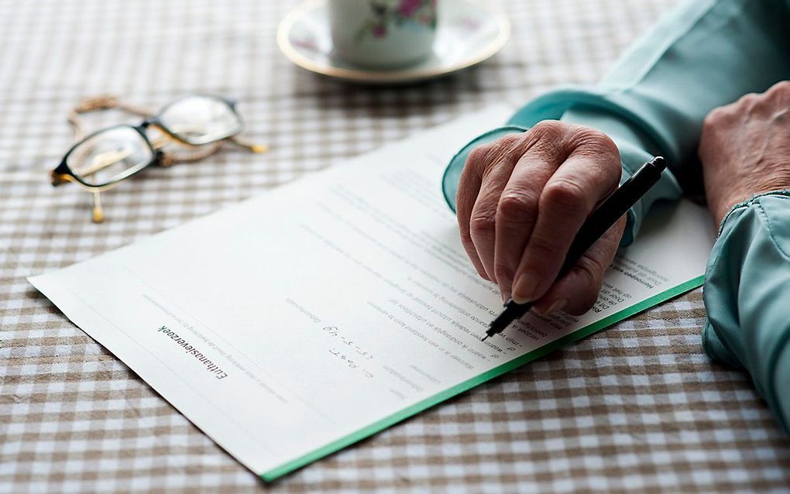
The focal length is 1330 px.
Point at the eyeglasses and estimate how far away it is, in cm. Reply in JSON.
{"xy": [142, 149], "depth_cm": 73.7}
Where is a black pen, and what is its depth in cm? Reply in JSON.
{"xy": [592, 232], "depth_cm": 56.9}
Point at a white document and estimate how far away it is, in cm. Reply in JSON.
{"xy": [338, 306], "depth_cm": 60.8}
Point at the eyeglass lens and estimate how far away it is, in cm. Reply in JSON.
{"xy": [110, 156], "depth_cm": 73.0}
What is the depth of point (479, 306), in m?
0.60
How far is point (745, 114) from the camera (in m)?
0.66
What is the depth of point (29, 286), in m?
0.64
